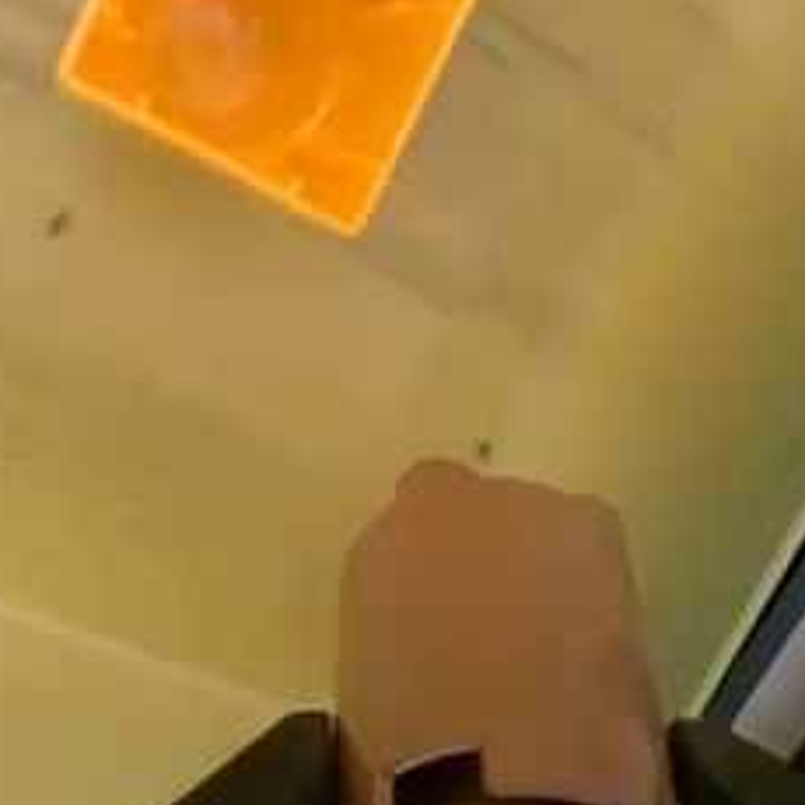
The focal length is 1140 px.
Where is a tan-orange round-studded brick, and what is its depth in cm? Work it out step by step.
Location: (495, 649)
Opposite edges: (336, 722), (662, 727)
Size in the image = √((662 − 336)² + (727 − 722)²) = 326 px
Real size ≈ 2.9 cm
Distance from the camera = focal length × real size ÷ size in the image = 1140 × 2.9 ÷ 326 = 10.1 cm
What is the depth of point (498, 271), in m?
0.178
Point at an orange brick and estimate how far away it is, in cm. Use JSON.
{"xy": [274, 61], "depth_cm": 15.5}
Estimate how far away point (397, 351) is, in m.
0.177
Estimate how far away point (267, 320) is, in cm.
17.0
